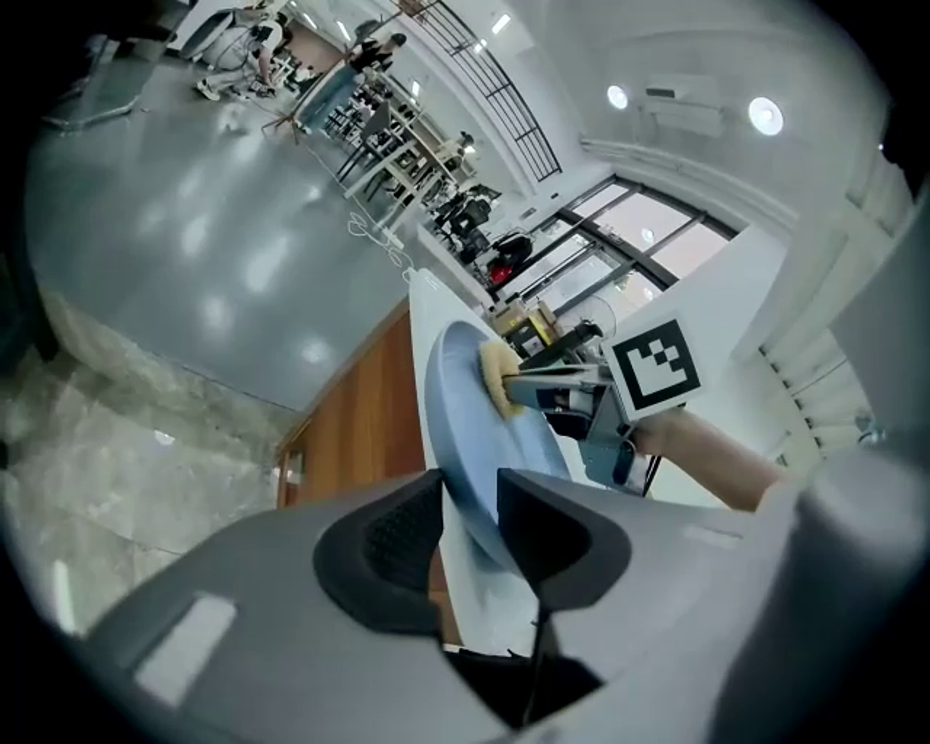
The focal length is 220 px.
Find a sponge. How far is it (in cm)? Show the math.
Pixel: (499, 361)
Edges: (497, 342), (506, 418)
Size in pixels = sqrt((506 - 497)^2 + (418 - 342)^2) = 77 px
Actual size: about 8.7 cm
Distance from the camera = focal length * actual size / size in pixels = 220 * 8.7 / 77 = 24.9 cm
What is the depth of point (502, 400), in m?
0.236
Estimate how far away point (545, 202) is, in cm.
434.2
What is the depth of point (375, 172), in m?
1.267
